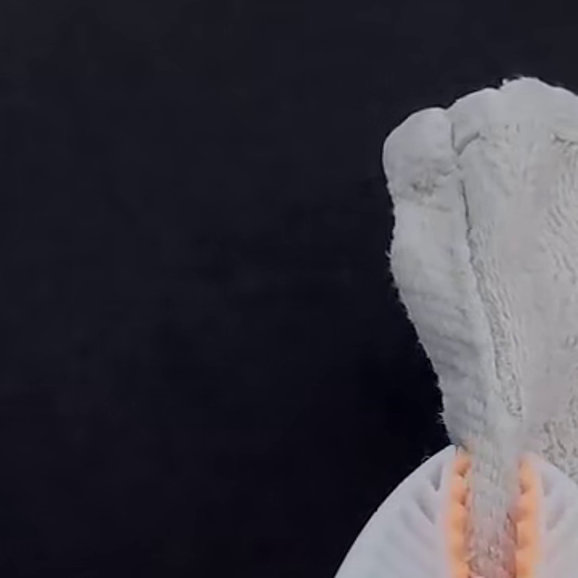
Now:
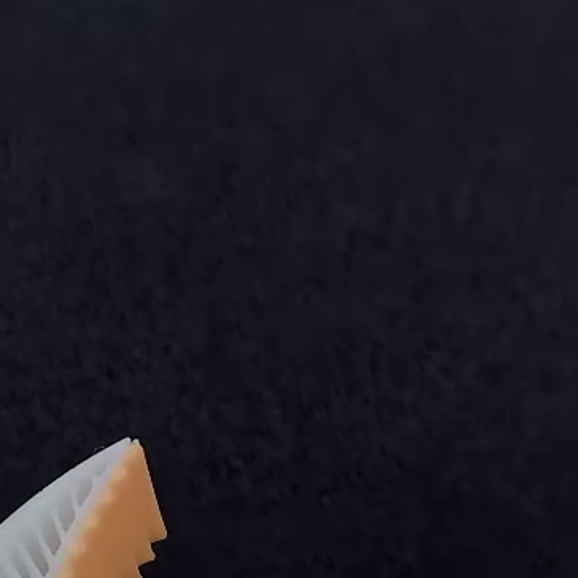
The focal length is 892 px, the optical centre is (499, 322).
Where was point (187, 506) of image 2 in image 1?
out of view
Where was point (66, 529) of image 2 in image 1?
on the gripper
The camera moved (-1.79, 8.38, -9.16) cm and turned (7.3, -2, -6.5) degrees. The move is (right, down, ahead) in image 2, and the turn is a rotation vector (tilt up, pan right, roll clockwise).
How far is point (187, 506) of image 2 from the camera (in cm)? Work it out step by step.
In image 1: out of view, so can't triangulate
Estimated depth ~ 18.0 cm
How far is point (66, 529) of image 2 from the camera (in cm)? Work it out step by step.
In image 1: it moves with the camera, so can't triangulate
Estimated depth ~ 10.2 cm
